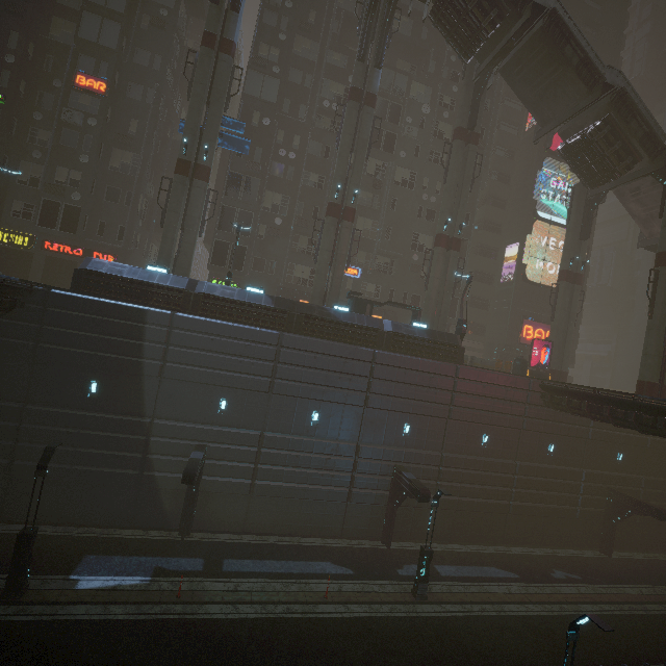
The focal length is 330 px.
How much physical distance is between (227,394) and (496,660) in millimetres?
17300

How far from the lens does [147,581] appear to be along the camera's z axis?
48.3 ft

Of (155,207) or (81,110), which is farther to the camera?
(155,207)

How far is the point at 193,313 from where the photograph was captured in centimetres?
1895

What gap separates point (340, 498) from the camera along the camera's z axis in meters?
20.6

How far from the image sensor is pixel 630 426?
18.5 meters

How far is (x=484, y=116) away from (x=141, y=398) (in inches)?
1564

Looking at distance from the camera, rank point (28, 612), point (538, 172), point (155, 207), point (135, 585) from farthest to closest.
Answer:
point (538, 172) → point (155, 207) → point (135, 585) → point (28, 612)

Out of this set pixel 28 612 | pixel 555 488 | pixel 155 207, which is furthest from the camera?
pixel 155 207

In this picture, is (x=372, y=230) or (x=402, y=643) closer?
(x=402, y=643)

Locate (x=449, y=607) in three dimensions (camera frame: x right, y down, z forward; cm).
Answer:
(577, 1364, 1656)

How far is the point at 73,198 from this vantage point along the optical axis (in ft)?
84.2

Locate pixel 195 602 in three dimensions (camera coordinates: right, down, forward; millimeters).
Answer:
(-5849, 11410, 14125)

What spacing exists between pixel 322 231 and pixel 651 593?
32207 mm

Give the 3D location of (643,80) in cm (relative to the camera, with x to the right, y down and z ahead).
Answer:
(5244, -4260, 5622)

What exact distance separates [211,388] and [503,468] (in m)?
20.3

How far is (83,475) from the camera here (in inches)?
684

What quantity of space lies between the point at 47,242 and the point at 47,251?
2.16ft

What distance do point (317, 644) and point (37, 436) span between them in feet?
53.9

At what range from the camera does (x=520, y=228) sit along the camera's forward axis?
119ft

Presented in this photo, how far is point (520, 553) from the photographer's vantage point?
23.0m

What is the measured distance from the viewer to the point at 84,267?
58.9ft

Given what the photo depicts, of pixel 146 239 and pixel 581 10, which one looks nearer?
pixel 146 239
